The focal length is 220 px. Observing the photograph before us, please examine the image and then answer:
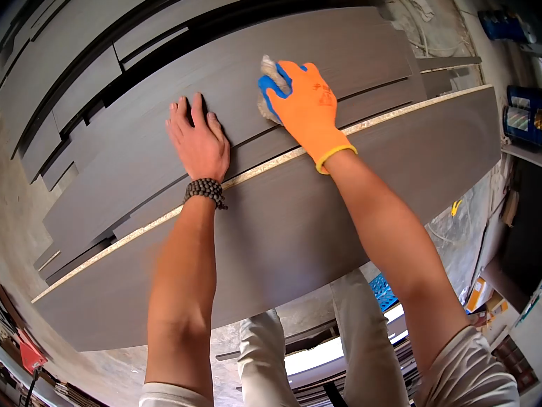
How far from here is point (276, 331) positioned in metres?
0.607

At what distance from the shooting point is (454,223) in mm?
1026

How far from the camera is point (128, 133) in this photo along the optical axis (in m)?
0.373

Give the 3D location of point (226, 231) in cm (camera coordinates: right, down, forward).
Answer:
(-10.5, 6.6, 49.8)

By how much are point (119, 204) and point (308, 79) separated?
0.468 meters

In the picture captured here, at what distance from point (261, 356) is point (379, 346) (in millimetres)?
304

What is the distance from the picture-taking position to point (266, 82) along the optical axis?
31.0 centimetres

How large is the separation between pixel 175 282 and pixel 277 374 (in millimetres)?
410

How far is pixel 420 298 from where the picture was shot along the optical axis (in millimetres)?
194

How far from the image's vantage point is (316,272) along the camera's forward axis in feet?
1.980

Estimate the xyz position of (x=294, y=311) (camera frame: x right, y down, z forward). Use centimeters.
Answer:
(12.4, 55.2, 100.7)

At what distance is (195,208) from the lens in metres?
0.317

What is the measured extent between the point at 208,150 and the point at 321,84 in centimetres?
21.6

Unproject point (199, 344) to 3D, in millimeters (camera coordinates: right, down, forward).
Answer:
(-85, 167, 207)

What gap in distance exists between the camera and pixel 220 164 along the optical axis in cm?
37.7

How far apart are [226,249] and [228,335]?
30.95 inches

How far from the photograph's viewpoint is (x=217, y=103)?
383 millimetres

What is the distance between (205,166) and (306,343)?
1.202m
